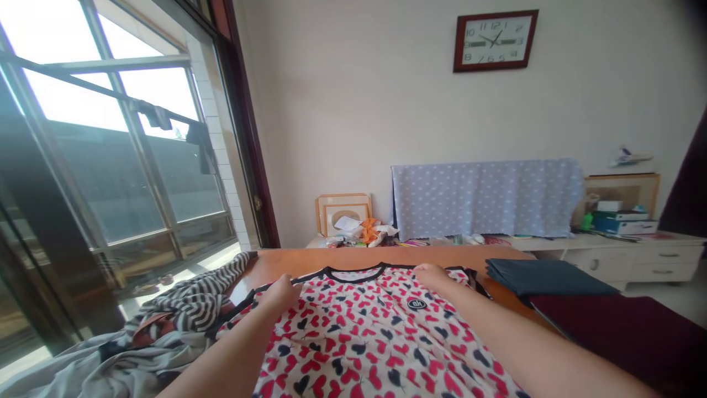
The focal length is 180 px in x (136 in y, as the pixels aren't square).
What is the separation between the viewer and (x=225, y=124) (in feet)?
3.61

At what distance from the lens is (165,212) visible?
2286 millimetres

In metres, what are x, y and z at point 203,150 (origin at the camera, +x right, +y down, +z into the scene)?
(-1.755, -0.821, 2.048)

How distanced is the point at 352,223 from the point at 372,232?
22.4cm

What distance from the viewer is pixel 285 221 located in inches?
69.74

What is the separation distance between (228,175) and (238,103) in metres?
0.61

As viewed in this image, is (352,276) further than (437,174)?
No

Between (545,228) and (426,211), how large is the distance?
964 millimetres

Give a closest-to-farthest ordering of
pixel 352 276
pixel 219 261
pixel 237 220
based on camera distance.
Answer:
pixel 352 276 < pixel 237 220 < pixel 219 261

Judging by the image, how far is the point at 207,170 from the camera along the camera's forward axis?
2080 mm

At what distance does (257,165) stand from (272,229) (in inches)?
25.71

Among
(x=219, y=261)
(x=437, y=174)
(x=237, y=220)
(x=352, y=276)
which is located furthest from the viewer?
(x=219, y=261)

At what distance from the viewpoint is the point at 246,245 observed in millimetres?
1498

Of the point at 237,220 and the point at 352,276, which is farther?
the point at 237,220

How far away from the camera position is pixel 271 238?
1415 millimetres

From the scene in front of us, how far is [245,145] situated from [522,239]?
7.250 feet

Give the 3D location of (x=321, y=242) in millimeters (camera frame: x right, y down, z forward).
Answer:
(-275, 422, 1445)

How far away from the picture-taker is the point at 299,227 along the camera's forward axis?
1.89 meters

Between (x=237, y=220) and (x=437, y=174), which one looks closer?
(x=437, y=174)

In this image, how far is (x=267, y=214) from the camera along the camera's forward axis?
136.4 centimetres

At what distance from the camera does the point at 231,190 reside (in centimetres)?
132.1

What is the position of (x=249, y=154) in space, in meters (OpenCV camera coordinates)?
(-0.707, -0.438, 1.174)

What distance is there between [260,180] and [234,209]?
1.315 feet
